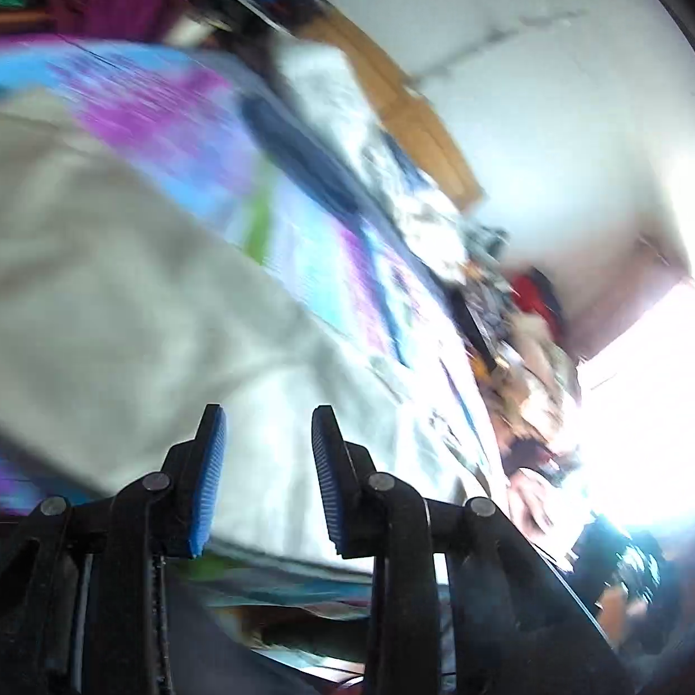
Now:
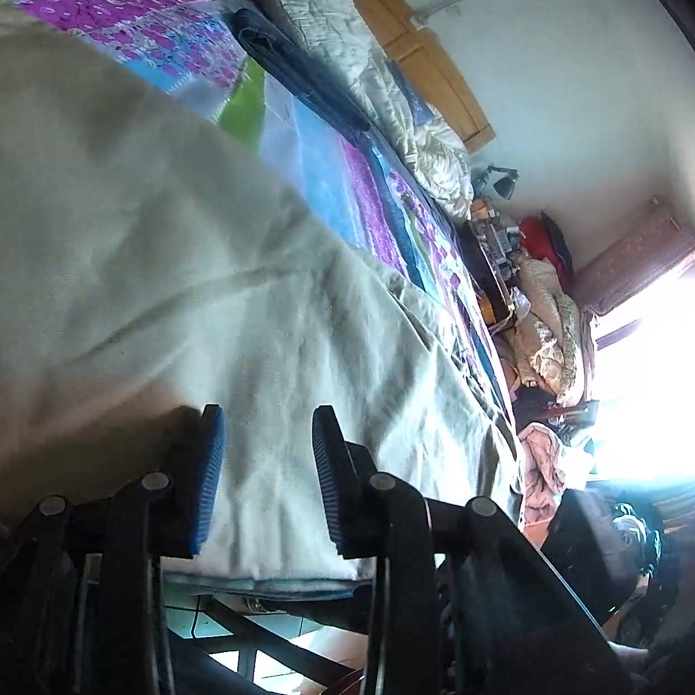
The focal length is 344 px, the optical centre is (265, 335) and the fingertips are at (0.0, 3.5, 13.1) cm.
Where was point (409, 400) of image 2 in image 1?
[393, 456]
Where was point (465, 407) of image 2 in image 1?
[440, 459]
